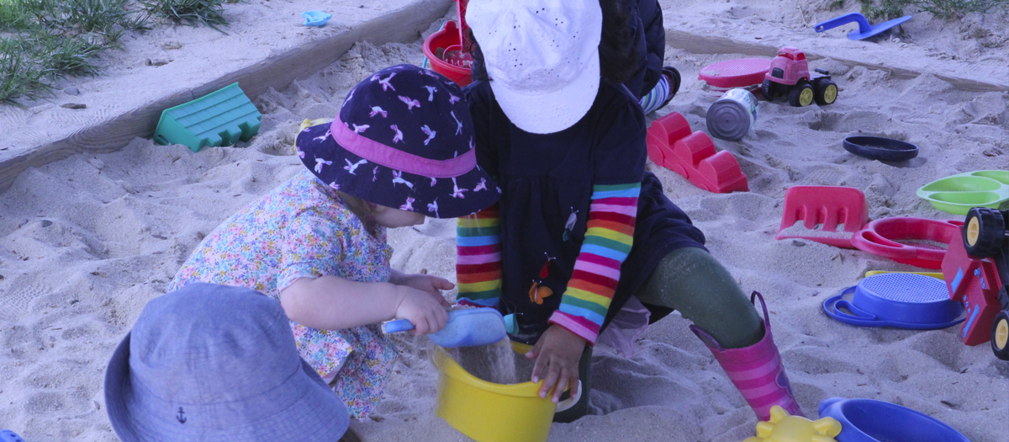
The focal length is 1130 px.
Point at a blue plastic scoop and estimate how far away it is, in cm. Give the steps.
Pixel: (461, 328)
Edge pixels: (382, 330), (504, 327)
Size in pixels = √((504 − 382)² + (330 − 327)²) = 122 px
True size ≈ 14.3 cm
Depth = focal length × true size ÷ size in pixels = 1130 × 14.3 ÷ 122 = 132.5 cm
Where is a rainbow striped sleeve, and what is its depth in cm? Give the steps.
Pixel: (599, 259)
Edge pixels: (576, 332), (622, 184)
Size in pixels = √((622 − 576)² + (332 − 184)²) = 155 px
True size ≈ 19.6 cm
Depth = focal length × true size ÷ size in pixels = 1130 × 19.6 ÷ 155 = 142.9 cm
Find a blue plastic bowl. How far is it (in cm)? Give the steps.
Pixel: (896, 303)
Edge pixels: (823, 301), (963, 305)
Size in pixels = √((963 − 823)² + (305 − 301)²) = 140 px
True size ≈ 21.0 cm
Depth = focal length × true size ÷ size in pixels = 1130 × 21.0 ÷ 140 = 169.5 cm
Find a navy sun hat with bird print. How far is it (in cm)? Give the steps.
Pixel: (403, 146)
Edge pixels: (302, 131), (499, 189)
Size in pixels = √((499 − 302)² + (189 − 131)²) = 205 px
True size ≈ 24.1 cm
Depth = focal length × true size ÷ size in pixels = 1130 × 24.1 ÷ 205 = 132.8 cm
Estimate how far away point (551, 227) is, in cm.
152.4
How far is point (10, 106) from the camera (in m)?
2.21
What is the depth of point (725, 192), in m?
2.20
